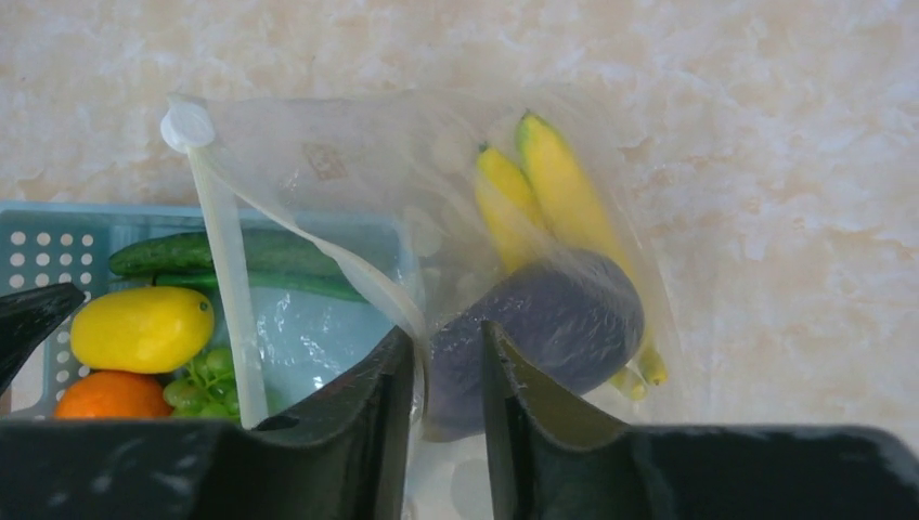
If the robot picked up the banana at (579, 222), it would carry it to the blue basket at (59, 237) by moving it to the left in the frame.
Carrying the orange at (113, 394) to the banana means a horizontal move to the right in the frame.
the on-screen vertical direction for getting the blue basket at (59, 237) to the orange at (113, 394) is down
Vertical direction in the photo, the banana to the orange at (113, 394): down.
